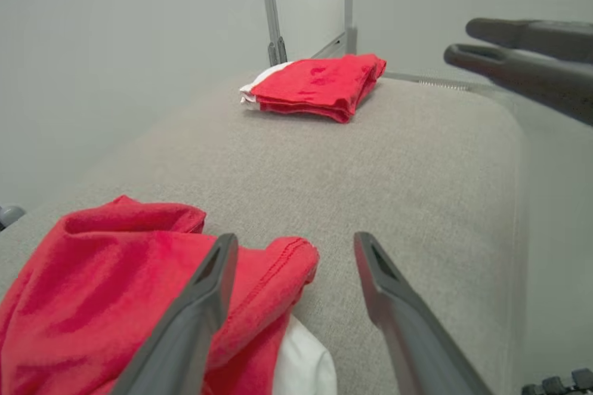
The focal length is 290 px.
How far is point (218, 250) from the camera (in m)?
0.095
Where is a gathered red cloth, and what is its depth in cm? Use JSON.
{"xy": [321, 86], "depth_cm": 36.9}
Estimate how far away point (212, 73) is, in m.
0.890
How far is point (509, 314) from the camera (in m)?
0.196
